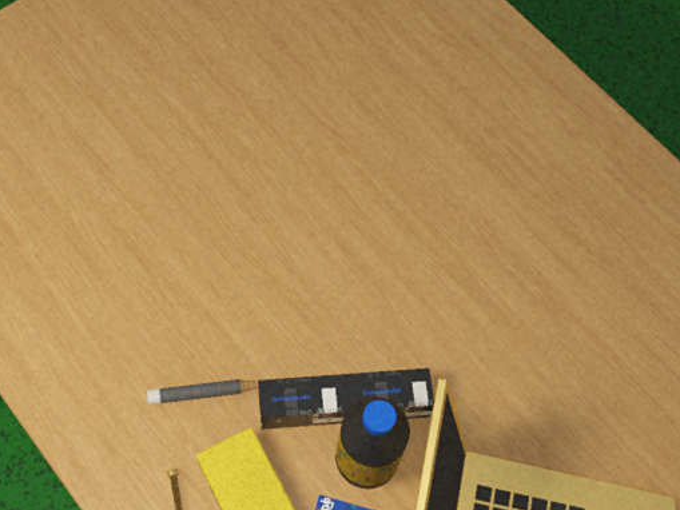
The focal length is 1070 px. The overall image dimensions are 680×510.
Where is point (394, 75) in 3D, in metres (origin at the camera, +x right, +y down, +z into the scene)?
(0.068, -0.223, 1.333)

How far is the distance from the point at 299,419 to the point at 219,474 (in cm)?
10.0

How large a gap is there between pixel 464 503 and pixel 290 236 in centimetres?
35.5

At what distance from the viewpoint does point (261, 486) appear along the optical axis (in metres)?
1.08

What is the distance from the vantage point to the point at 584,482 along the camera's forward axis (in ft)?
3.66

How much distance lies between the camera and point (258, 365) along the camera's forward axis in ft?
3.81

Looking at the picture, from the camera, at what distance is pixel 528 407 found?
45.66 inches

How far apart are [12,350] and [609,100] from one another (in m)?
0.77

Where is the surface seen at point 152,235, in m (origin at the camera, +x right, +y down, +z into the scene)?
(-0.215, -0.022, 1.222)

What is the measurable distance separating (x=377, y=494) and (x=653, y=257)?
0.42 m

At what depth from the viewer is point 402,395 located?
1.11 metres

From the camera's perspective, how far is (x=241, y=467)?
1083mm

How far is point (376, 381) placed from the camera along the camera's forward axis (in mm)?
1116

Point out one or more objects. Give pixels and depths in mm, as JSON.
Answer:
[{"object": "marker", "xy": [199, 391], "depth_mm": 1130}, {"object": "bottle", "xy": [372, 442], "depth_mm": 1004}, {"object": "sponge", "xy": [246, 486], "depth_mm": 1076}, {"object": "box", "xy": [338, 394], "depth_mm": 1107}]

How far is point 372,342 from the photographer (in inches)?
46.51
